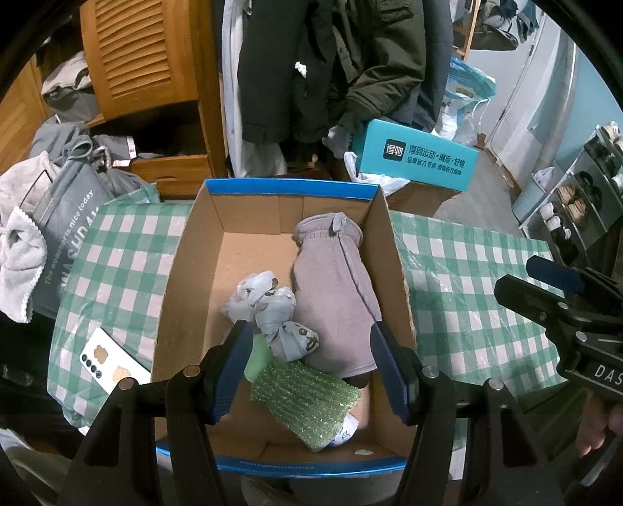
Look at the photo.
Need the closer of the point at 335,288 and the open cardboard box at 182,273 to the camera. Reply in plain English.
The open cardboard box, by the look of it.
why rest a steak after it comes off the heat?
Resting lets the juices settle so less runs out when you cut it.
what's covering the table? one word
Tablecloth
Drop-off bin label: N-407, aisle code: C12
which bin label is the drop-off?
The drop-off bin label is N-407.
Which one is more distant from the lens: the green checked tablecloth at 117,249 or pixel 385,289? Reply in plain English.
The green checked tablecloth at 117,249 is further away.
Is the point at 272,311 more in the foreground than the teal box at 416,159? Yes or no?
Yes
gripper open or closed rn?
Open, nothing held
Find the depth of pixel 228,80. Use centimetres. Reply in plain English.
45.2 cm from the camera.
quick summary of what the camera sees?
An open cardboard box holding a grey fabric item, a sparkly green cloth and some knotted plastic sits on a checked tablecloth, with clothes, cabinets and a shoe rack behind.
